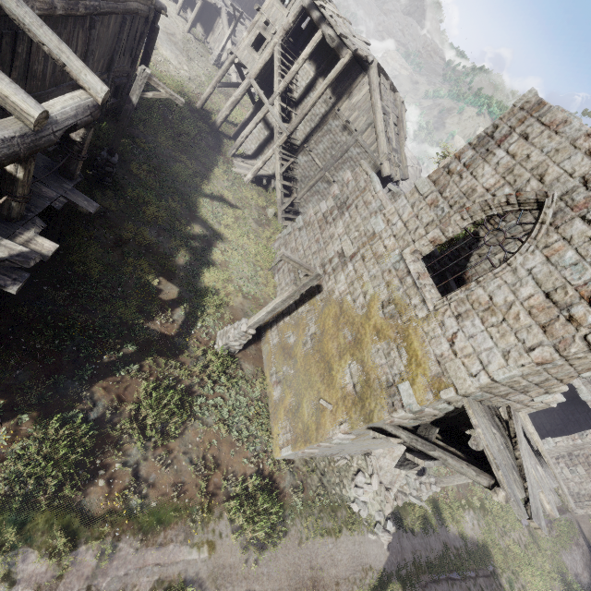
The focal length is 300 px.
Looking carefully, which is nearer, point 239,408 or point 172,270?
point 239,408

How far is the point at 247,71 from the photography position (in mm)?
19141

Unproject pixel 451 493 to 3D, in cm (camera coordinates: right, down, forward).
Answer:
(767, 976, 1456)

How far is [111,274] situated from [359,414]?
30.5ft

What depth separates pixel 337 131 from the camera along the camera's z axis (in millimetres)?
19297

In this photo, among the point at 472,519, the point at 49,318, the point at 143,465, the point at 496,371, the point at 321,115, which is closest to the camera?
the point at 496,371

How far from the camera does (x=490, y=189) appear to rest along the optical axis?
7355 millimetres

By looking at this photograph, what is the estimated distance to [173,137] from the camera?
17.4 metres

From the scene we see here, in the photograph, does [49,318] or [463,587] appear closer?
[49,318]

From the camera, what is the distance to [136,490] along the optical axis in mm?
7320

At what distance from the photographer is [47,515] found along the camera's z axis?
611cm

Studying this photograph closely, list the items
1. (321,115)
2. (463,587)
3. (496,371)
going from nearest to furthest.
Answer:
(496,371) < (463,587) < (321,115)

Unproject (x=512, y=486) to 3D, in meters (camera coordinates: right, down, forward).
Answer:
(4.52, 3.96, 6.14)

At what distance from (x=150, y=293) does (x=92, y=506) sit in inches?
256

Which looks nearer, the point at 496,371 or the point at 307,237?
the point at 496,371

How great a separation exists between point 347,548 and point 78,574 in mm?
7574

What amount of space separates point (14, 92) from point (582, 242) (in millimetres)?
10529

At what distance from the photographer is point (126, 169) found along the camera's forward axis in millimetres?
13570

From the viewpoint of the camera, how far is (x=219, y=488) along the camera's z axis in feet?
27.7

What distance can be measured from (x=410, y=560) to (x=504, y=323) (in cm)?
1034

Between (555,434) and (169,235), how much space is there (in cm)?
3013

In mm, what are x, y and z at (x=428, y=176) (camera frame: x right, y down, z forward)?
(4015, -3570, 8891)

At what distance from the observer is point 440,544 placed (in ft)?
40.2
